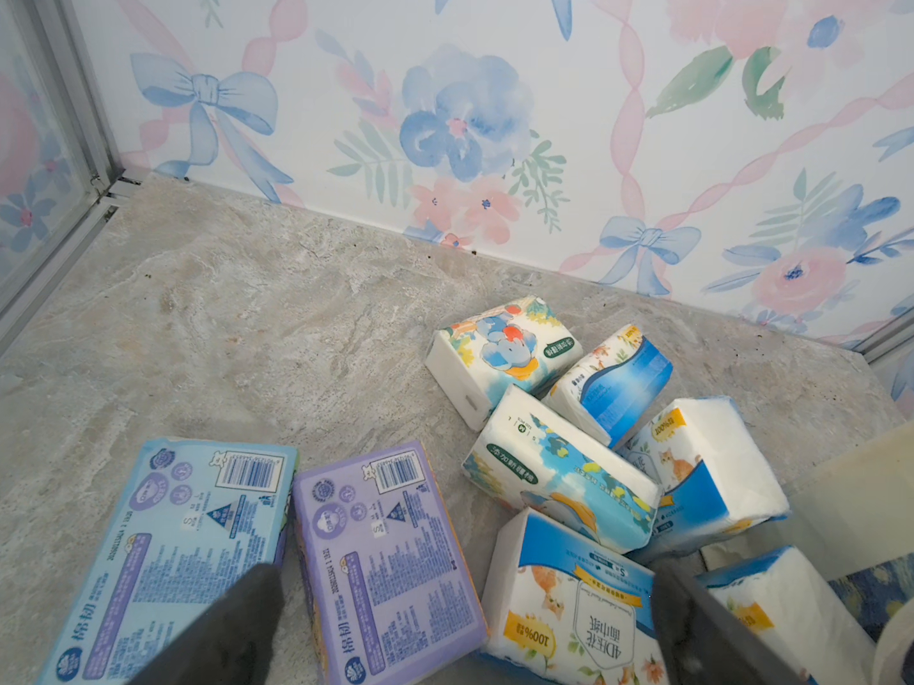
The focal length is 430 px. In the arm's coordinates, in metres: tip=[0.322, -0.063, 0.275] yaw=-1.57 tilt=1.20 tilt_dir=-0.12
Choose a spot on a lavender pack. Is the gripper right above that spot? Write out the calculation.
Lavender pack: pixel (385, 570)
Spot straight below the gripper: (360, 672)
Gap right in the picture ≈ 0.008 m
Gap up in the picture ≈ 0.050 m
Picture right, in the arm's axes = (cos(yaw), sin(yaw)) = (cos(-1.57), sin(-1.57)) = (0.001, -1.000)
Picture up, in the arm's axes = (-sin(yaw), cos(yaw)) = (1.000, 0.001)
Move = gap right × picture right + gap up × picture up = 0.008 × (0.001, -1.000) + 0.050 × (1.000, 0.001) = (0.050, -0.008) m
Target = tip + move = (0.322, -0.063) + (0.050, -0.008) = (0.372, -0.071) m
Length of the move = √(0.050² + (-0.008)²) = 0.051 m
Lined up (within 0.02 m)? 0.051 ≥ 0.02, so no
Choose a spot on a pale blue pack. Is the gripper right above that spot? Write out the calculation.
Pale blue pack: pixel (176, 555)
Spot straight below the gripper: (360, 672)
Gap right in the picture ≈ -0.114 m
Gap up in the picture ≈ 0.048 m
Picture right, in the arm's axes = (cos(yaw), sin(yaw)) = (cos(-1.57), sin(-1.57)) = (0.001, -1.000)
Picture up, in the arm's axes = (-sin(yaw), cos(yaw)) = (1.000, 0.001)
Move = gap right × picture right + gap up × picture up = -0.114 × (0.001, -1.000) + 0.048 × (1.000, 0.001) = (0.048, 0.114) m
Target = tip + move = (0.322, -0.063) + (0.048, 0.114) = (0.370, 0.051) m
Length of the move = √(0.048² + 0.114²) = 0.124 m
Lined up (within 0.02 m)? 0.124 ≥ 0.02, so no
